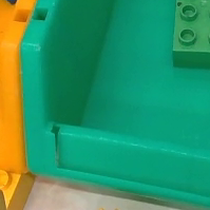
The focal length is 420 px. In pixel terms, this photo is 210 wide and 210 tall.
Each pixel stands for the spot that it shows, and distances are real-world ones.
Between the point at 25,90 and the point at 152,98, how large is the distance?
0.082 m

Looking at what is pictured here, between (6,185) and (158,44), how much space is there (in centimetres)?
11.7

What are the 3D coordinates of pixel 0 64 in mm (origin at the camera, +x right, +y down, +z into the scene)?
(-45, -18, 180)

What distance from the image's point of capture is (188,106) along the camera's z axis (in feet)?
0.755

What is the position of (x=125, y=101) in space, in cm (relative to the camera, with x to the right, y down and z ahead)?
(1.2, -0.2, 23.7)

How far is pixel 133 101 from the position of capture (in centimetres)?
23.6

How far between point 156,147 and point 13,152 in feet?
0.223

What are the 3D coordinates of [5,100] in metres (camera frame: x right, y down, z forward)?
(-0.044, -0.002, 0.188)

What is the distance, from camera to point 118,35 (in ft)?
0.839

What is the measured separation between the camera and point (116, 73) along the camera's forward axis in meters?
0.245

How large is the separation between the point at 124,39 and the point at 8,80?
0.310 ft

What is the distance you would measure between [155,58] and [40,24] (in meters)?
0.092

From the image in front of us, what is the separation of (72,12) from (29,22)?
0.089 feet

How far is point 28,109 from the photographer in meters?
0.185

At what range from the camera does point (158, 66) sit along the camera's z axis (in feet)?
0.797

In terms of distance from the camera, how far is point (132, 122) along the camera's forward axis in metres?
0.232

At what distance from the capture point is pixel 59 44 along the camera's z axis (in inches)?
7.35

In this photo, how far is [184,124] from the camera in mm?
226
